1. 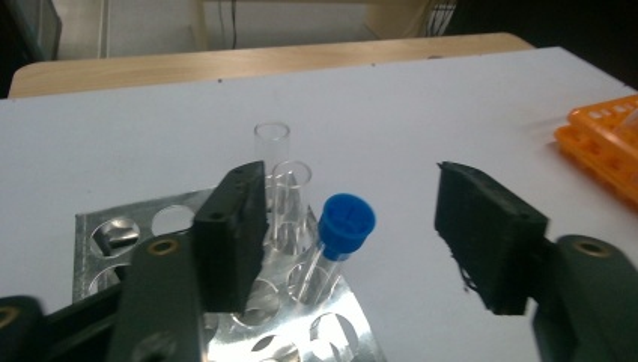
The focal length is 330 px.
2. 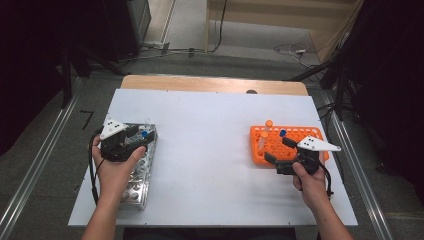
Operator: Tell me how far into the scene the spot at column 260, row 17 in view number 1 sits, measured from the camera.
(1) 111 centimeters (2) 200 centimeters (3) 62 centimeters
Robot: (2) 200 centimeters
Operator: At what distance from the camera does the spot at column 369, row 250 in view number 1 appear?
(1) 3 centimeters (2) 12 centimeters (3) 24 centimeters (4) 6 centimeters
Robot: (3) 24 centimeters
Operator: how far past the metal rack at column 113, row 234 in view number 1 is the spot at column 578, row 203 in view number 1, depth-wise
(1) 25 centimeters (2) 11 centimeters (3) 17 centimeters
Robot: (3) 17 centimeters
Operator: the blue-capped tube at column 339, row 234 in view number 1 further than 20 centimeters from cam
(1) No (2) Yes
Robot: (1) No
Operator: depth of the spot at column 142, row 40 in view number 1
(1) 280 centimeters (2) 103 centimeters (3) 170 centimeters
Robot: (3) 170 centimeters
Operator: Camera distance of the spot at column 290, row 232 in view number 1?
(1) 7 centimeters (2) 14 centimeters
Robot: (2) 14 centimeters
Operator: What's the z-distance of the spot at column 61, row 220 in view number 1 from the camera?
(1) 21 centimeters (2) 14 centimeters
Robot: (1) 21 centimeters
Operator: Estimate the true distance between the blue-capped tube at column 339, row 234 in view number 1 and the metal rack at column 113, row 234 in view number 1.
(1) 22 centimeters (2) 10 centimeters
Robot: (2) 10 centimeters
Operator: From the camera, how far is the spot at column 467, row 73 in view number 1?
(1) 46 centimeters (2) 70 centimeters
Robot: (1) 46 centimeters
